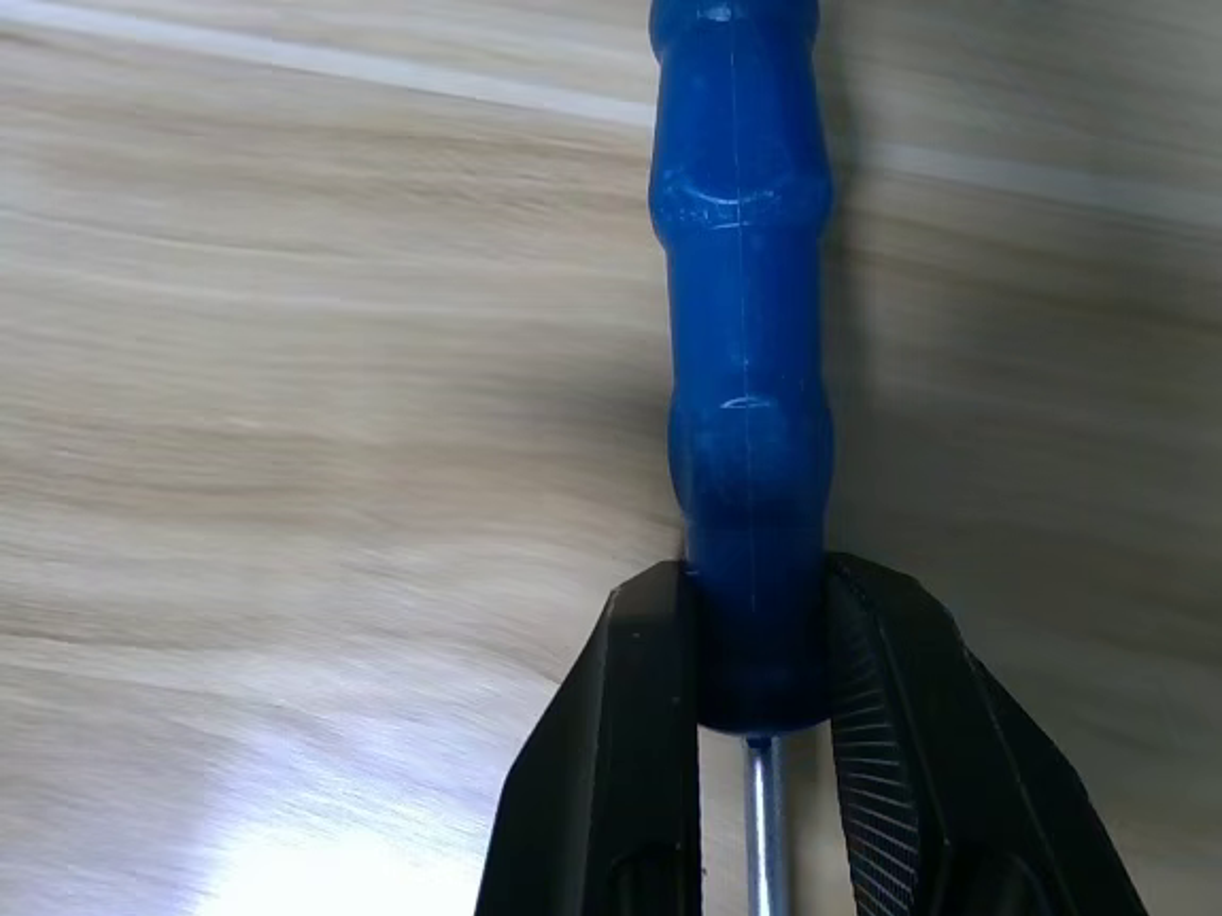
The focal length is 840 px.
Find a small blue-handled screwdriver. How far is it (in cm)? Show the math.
Location: (747, 338)
Edges: (674, 366), (819, 366)
Span in the image = 819 − 674 = 145 px
Actual span ≈ 1.6 cm
Depth = focal length × actual span / span in the image = 840 × 1.6 / 145 = 9.3 cm
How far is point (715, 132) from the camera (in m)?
0.090
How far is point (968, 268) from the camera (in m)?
0.117
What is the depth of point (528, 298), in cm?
11.6
